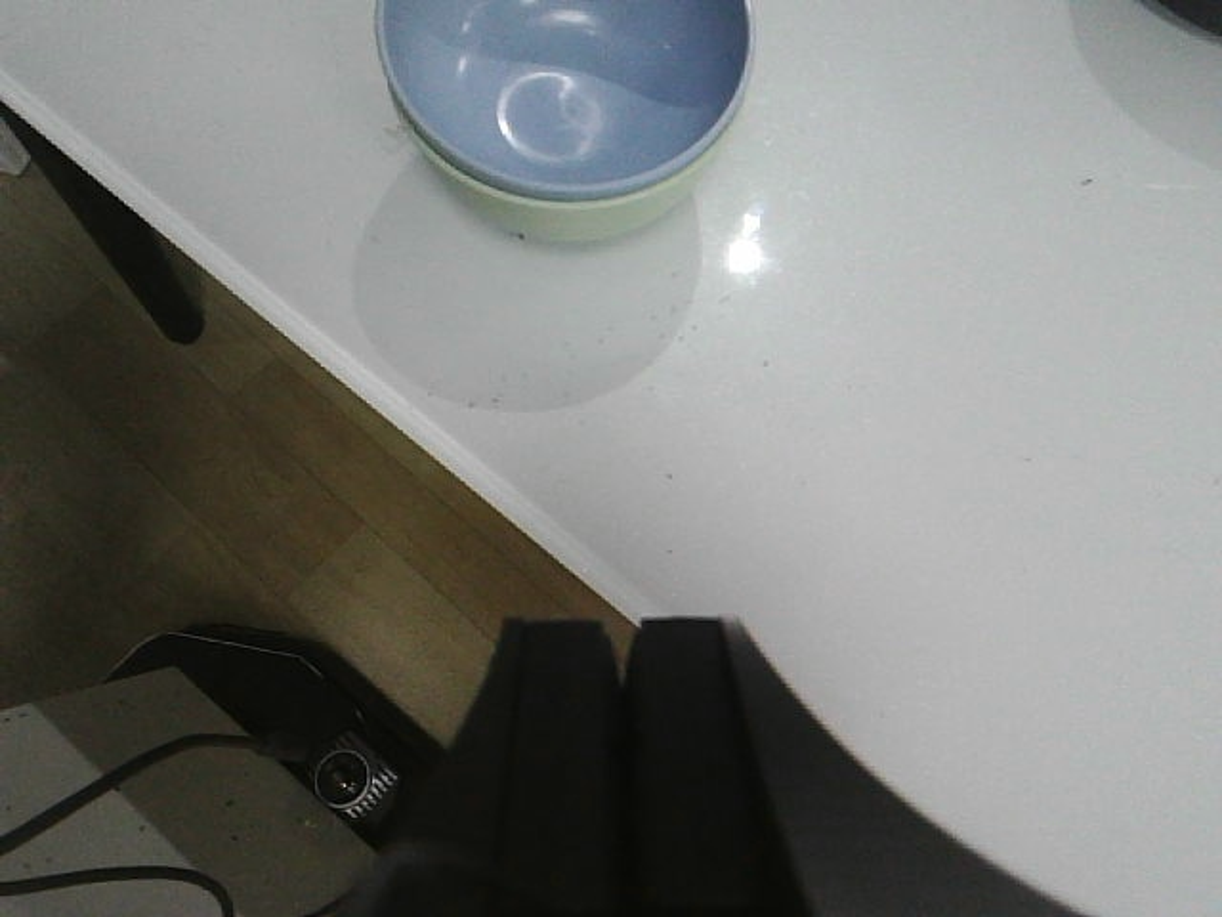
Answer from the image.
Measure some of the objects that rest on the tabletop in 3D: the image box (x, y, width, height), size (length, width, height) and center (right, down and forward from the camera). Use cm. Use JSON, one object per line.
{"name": "light green bowl", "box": [405, 118, 319, 125], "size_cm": [10.6, 2.9, 5.4], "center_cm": [-1.6, -9.1, 35.9]}

